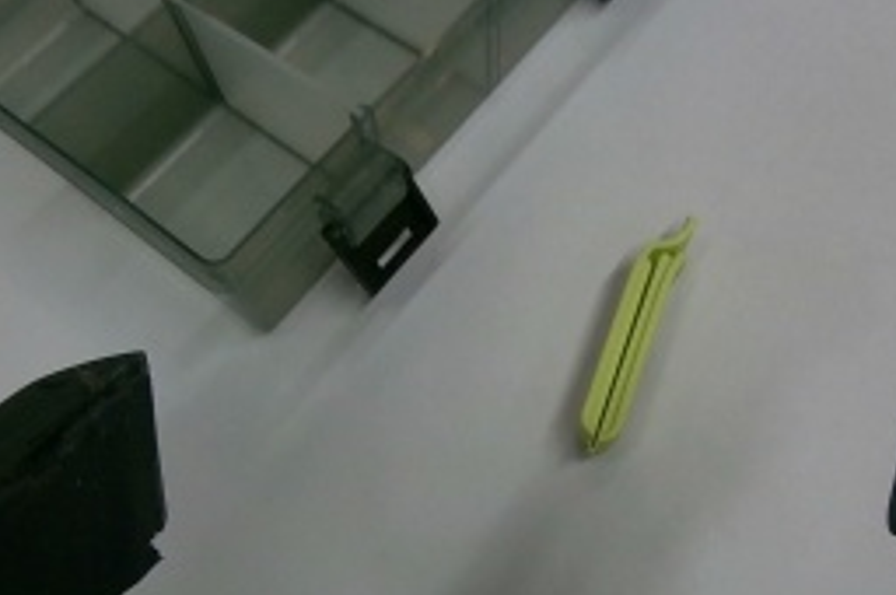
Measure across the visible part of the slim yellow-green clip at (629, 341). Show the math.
True size ≈ 5.8 cm
Edge pixels: (588, 452), (669, 236)
Apparent size = √((669 - 588)² + (452 - 236)²) = 231 px
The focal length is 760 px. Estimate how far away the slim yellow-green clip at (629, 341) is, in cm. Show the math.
Depth = focal length × true size / apparent size = 760 × 5.8 / 231 = 19.1 cm
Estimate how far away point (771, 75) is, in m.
0.220
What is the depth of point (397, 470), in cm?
18.6
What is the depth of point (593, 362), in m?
0.193
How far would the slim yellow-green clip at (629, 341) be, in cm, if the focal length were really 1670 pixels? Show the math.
Depth = focal length × true size / apparent size = 1670 × 5.8 / 231 = 41.9 cm
